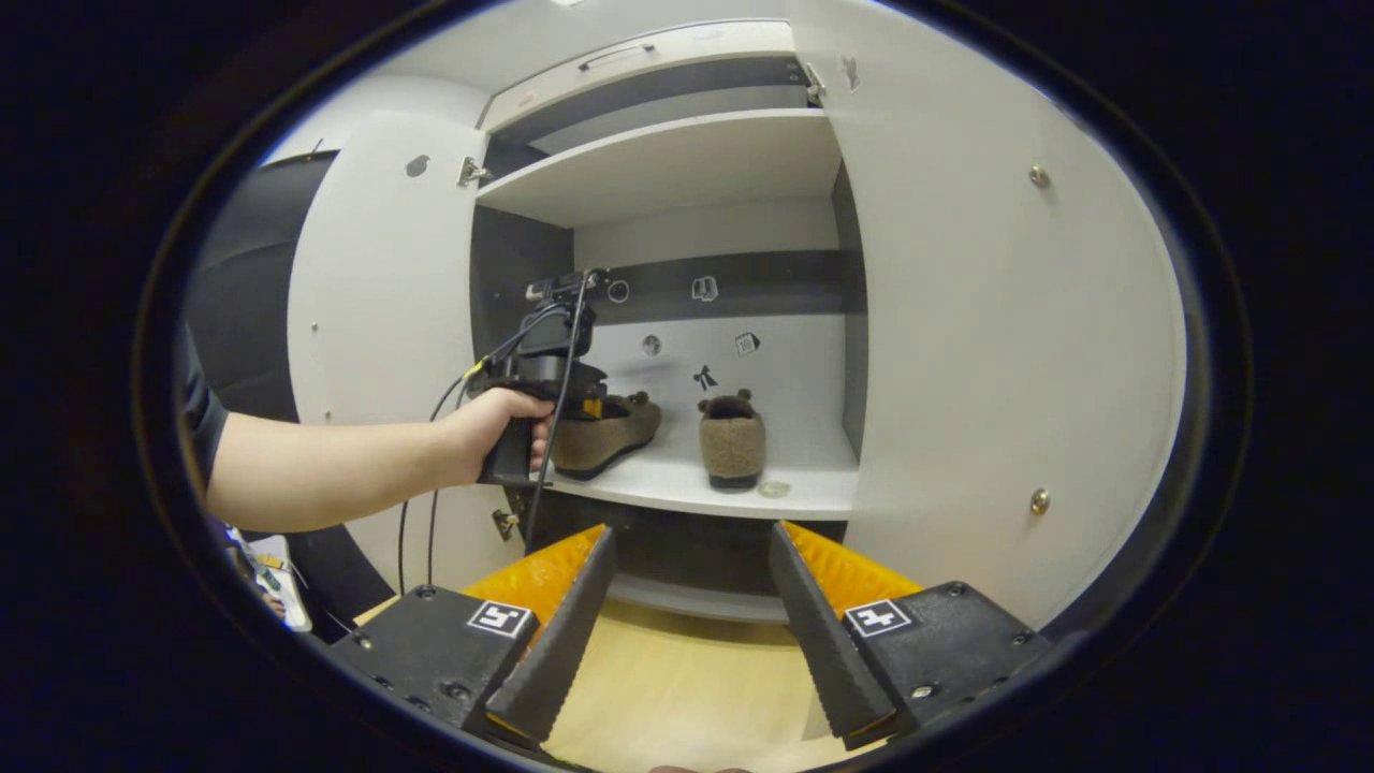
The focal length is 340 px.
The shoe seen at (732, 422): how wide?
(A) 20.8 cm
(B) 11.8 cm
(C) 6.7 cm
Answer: (C)
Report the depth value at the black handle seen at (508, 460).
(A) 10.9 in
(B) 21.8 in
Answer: (A)
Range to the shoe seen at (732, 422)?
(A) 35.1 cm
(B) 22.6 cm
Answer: (A)
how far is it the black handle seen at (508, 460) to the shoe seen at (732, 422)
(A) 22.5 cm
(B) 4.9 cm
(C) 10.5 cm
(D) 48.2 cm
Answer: (A)
